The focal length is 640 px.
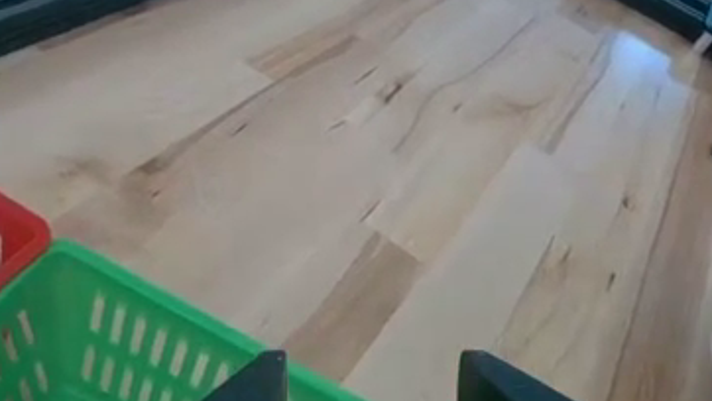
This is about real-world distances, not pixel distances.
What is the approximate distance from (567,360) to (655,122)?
0.269 m

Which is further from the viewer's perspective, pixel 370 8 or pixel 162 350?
pixel 370 8

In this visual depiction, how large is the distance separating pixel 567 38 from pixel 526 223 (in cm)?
25.7

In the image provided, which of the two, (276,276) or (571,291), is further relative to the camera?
(571,291)

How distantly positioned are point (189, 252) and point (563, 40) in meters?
0.399

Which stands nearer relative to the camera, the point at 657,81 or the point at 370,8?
the point at 370,8

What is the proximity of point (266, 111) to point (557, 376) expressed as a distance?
0.199m

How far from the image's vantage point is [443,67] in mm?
446

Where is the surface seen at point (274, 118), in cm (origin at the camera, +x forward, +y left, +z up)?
(34.8, 4.4, 4.3)

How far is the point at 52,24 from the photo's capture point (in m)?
0.334

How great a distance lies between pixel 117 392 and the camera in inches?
7.74

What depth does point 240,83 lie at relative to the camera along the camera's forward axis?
359 mm

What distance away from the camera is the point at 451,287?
0.300 meters

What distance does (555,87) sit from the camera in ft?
1.574

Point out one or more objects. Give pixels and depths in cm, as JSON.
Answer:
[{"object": "green basket", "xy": [164, 386], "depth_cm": 18.8}]

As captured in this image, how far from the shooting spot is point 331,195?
0.318 metres

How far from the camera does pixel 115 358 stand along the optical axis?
0.189 meters

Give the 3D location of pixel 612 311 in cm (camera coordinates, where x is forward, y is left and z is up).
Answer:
(32.5, -13.0, -5.7)
